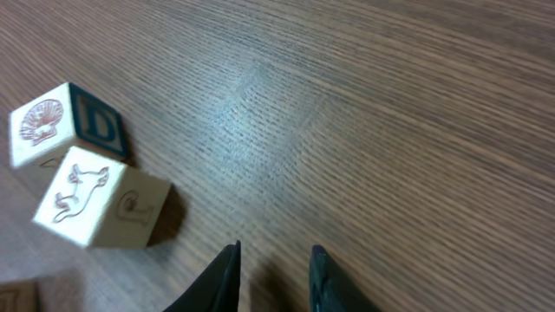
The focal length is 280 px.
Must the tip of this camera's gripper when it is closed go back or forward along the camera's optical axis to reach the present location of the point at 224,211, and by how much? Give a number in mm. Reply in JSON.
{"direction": "forward", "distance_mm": 23}

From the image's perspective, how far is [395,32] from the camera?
12.4 centimetres

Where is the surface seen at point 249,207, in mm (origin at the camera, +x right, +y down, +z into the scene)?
(-10, 21, 116)

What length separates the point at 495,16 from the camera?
0.381 feet

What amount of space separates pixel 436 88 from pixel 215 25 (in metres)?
0.112

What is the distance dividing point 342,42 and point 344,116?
3.7 cm

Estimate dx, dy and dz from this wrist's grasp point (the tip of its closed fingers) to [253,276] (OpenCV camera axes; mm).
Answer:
(-8, 11, 12)

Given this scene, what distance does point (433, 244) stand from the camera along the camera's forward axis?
97 mm

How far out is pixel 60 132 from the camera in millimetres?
111

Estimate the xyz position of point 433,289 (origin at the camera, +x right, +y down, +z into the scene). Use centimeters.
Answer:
(5.3, 4.5, 9.3)

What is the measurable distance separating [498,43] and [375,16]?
50 mm

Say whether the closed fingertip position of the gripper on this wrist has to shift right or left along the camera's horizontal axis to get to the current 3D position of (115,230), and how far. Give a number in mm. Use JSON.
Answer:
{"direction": "left", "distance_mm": 57}

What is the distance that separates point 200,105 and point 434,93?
0.103 meters

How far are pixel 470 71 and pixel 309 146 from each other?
0.071 metres

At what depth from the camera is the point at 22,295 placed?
121 mm

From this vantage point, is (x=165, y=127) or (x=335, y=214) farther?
(x=165, y=127)

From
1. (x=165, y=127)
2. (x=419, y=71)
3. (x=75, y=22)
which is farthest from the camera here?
(x=75, y=22)

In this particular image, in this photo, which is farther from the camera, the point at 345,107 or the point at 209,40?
the point at 209,40

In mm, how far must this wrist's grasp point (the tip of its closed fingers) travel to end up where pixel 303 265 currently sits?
16

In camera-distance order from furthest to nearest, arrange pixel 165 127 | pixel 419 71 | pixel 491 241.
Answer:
pixel 165 127 > pixel 419 71 > pixel 491 241

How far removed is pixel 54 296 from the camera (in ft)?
0.406

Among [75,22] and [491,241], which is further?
[75,22]

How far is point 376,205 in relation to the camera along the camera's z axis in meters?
0.105

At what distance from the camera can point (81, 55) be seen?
168 millimetres

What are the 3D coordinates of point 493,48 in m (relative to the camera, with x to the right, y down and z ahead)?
(0.088, -0.043, 0.112)

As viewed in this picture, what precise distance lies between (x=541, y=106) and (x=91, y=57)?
219 millimetres

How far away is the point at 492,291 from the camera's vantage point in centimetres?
8.9
